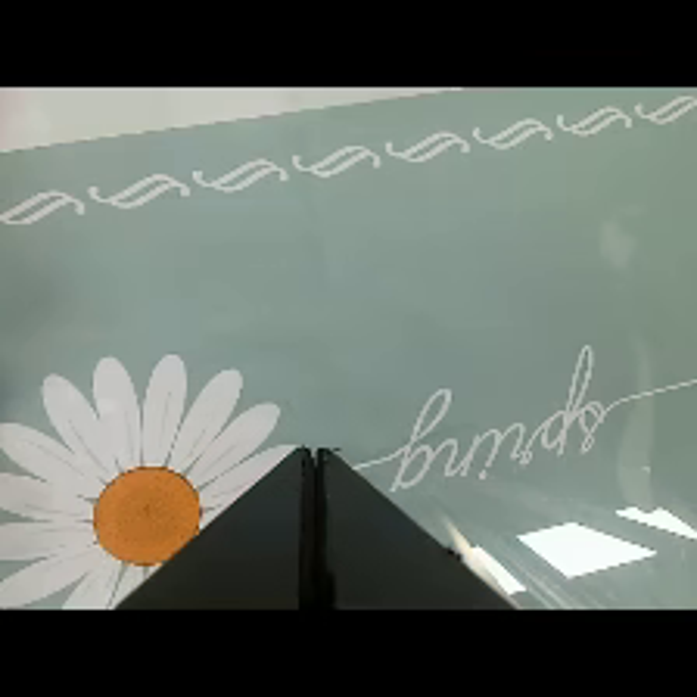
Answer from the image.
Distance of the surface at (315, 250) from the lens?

Approx. 0.267 m

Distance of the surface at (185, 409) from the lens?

Approx. 0.264 m

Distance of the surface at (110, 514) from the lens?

Approx. 0.263 m

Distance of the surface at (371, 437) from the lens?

Approx. 0.286 m

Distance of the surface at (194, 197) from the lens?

Approx. 0.253 m

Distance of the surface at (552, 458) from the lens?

Approx. 0.310 m

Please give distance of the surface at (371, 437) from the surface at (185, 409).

Approx. 0.072 m

